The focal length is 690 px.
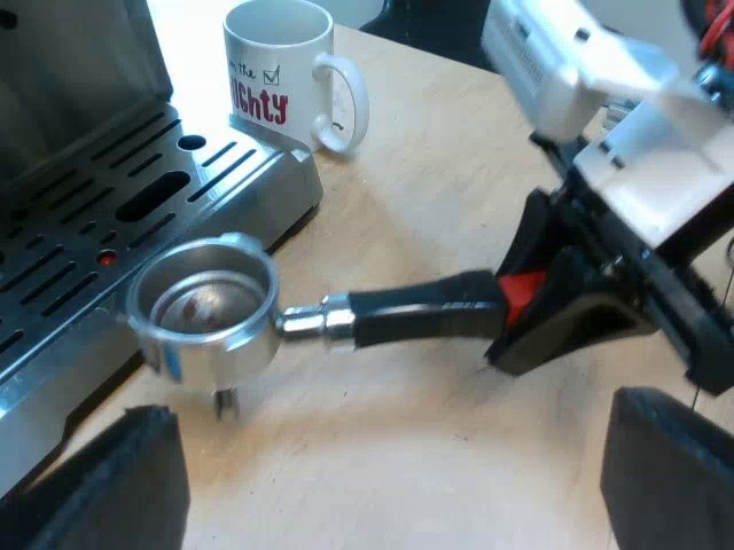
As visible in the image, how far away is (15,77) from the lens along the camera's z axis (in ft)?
1.317

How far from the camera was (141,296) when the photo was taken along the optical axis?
0.959ft

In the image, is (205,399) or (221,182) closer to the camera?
(205,399)

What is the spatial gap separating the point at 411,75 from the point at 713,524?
2.043ft

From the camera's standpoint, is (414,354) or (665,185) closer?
(665,185)

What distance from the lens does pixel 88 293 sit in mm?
368

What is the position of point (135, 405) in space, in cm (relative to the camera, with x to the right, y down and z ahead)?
(-13.3, 6.3, 38.8)

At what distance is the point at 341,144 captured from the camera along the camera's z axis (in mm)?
548

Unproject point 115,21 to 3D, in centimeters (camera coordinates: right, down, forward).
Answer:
(-16.8, -17.5, 45.1)

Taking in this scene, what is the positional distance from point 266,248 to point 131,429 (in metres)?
0.361

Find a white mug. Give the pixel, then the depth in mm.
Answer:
(288, 75), 505 mm

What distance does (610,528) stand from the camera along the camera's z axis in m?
0.353

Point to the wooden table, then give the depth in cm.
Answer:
[436, 160], 56.8 cm

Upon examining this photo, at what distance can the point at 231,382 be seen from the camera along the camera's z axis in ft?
0.960

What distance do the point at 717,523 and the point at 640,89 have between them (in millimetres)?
179

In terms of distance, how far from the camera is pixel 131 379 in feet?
1.309

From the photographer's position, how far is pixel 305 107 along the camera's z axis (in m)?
0.531

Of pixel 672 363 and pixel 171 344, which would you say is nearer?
pixel 171 344

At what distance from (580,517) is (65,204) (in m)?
0.338

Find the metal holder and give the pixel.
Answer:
[207, 304]
